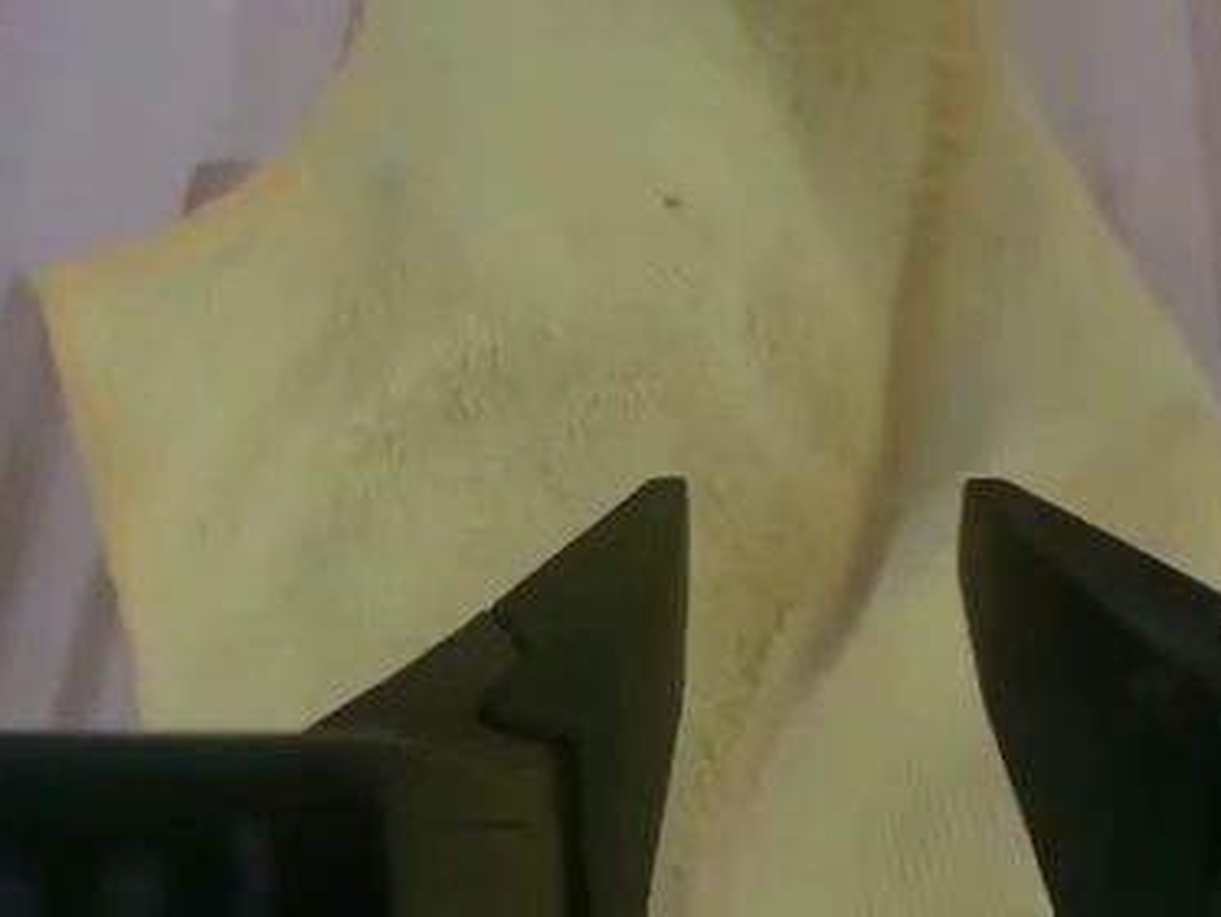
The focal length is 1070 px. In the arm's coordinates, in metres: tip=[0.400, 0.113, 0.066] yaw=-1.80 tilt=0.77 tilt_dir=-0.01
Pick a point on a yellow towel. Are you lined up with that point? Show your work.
Yellow towel: at (666, 230)
Spot straight below the gripper: (883, 614)
Error right in the picture ≈ -0.039 m
Error up in the picture ≈ 0.074 m
Picture right, in the arm's axes = (cos(yaw), sin(yaw)) = (cos(-1.80), sin(-1.80)) = (-0.227, -0.974)
Picture up, in the arm's axes = (-sin(yaw), cos(yaw)) = (0.974, -0.227)
Move = error right × picture right + error up × picture up = -0.039 × (-0.227, -0.974) + 0.074 × (0.974, -0.227) = (0.081, 0.021) m
Target = tip + move = (0.400, 0.113) + (0.081, 0.021) = (0.481, 0.134) m
Length of the move = √(0.081² + 0.021²) = 0.084 m
Lined up (within 0.02 m)? 0.084 ≥ 0.02, so no
